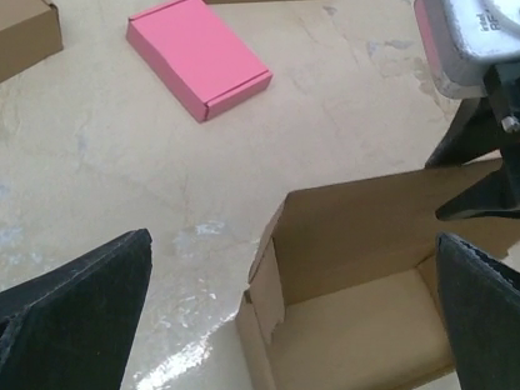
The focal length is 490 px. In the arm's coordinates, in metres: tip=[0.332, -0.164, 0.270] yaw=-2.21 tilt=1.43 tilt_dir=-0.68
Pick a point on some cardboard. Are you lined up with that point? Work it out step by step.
Cardboard: pixel (186, 44)
Spot straight below the gripper: (212, 382)
Gap right in the image ≈ -0.062 m
Gap up in the image ≈ 0.298 m
Image right, in the arm's axes = (cos(yaw), sin(yaw)) = (cos(-2.21), sin(-2.21)) = (-0.597, -0.803)
Image up, in the arm's axes = (-sin(yaw), cos(yaw)) = (0.803, -0.597)
Move = gap right × image right + gap up × image up = -0.062 × (-0.597, -0.803) + 0.298 × (0.803, -0.597) = (0.276, -0.128) m
Goal = tip + move = (0.332, -0.164) + (0.276, -0.128) = (0.608, -0.292) m
Length of the move = √(0.276² + (-0.128)²) = 0.304 m
Lined up (within 0.02 m)? 0.304 ≥ 0.02, so no
